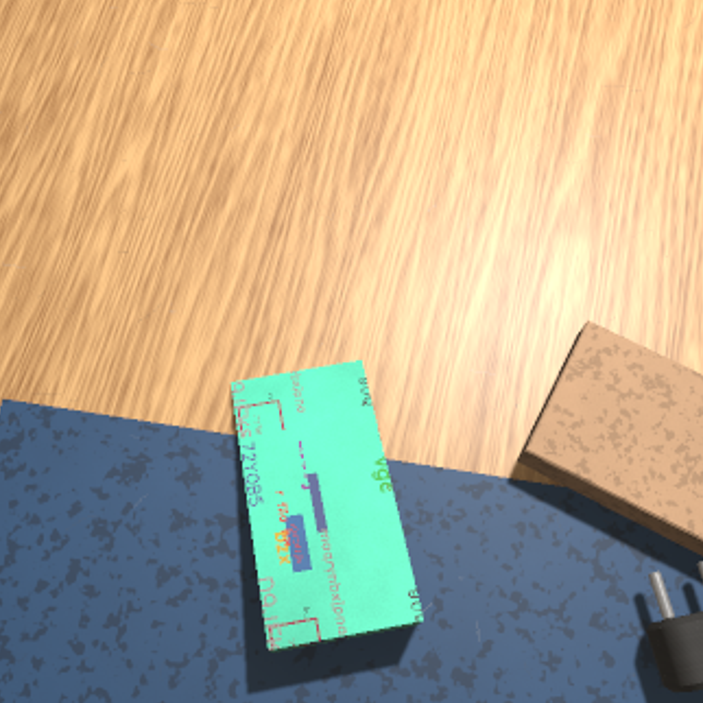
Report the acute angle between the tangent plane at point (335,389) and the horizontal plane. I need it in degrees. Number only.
13
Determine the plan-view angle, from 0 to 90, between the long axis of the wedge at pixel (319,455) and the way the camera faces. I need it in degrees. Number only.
15
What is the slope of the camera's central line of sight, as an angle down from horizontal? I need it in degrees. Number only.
69
